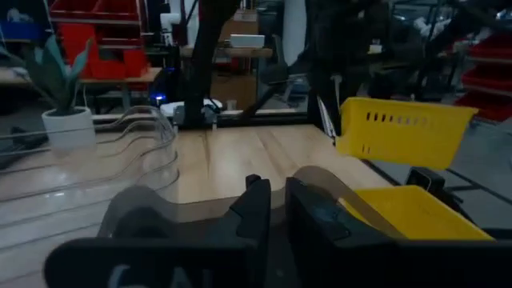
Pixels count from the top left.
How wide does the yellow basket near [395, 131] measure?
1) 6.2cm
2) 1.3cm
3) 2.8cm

1

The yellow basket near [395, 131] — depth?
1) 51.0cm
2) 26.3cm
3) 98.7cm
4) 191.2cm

2

